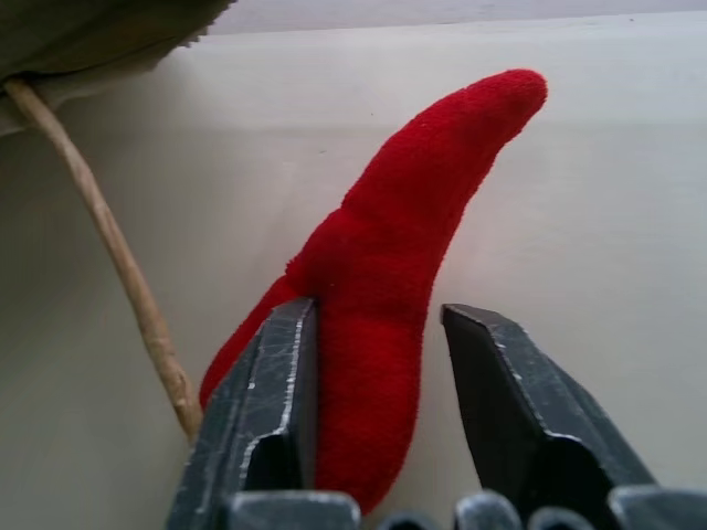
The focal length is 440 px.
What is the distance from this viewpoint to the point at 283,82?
16.4cm

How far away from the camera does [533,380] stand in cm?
6.6

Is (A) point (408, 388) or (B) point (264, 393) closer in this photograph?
(B) point (264, 393)

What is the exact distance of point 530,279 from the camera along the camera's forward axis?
0.382 feet

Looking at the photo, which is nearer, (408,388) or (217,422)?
(217,422)

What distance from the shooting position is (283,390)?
6.3cm

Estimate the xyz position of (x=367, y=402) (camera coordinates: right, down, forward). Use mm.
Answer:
(4, 26, 83)

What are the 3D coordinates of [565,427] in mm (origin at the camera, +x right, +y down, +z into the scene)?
(31, 23, 60)

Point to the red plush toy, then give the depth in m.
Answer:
[386,320], 0.091 m

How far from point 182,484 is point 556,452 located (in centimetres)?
5.1

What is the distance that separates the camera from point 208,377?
0.315ft

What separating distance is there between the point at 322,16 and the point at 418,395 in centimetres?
16.3

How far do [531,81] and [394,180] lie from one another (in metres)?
0.044

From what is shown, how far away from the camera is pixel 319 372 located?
0.087 meters

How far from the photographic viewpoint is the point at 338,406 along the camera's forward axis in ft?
0.274

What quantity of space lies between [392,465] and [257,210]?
8.7 cm

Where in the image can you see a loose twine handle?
(106, 236)

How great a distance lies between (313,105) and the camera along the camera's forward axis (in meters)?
0.158

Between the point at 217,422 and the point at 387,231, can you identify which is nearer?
the point at 217,422
